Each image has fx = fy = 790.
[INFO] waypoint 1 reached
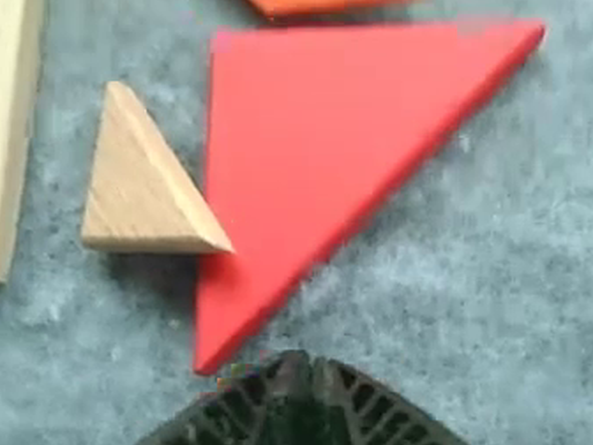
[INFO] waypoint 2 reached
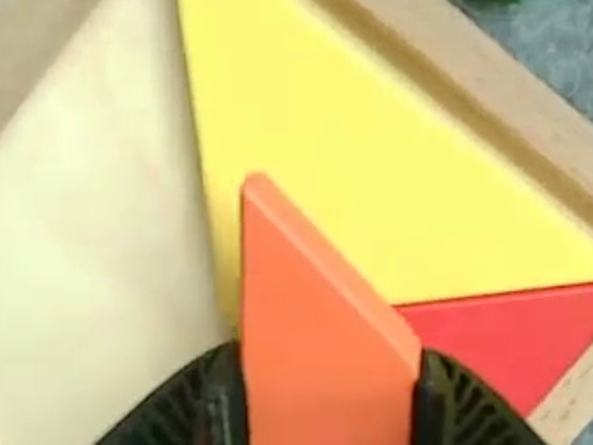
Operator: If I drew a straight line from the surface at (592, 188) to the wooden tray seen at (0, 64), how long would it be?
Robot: 9.7 centimeters
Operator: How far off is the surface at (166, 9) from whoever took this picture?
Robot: 13.4 centimeters
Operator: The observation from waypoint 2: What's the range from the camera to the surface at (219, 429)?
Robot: 11.0 centimeters
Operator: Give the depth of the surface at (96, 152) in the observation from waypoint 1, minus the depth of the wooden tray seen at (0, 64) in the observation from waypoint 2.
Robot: 3.2 centimeters
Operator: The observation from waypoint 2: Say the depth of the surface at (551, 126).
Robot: 12.7 centimeters
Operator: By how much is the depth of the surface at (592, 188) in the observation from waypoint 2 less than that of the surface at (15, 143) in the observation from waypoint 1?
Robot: 3.8 centimeters
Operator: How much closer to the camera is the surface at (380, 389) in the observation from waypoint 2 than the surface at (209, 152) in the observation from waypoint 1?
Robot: 4.2 centimeters
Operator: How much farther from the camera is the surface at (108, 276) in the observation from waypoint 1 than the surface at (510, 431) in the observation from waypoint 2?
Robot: 6.5 centimeters
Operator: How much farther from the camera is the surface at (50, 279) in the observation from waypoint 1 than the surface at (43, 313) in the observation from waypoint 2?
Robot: 2.5 centimeters
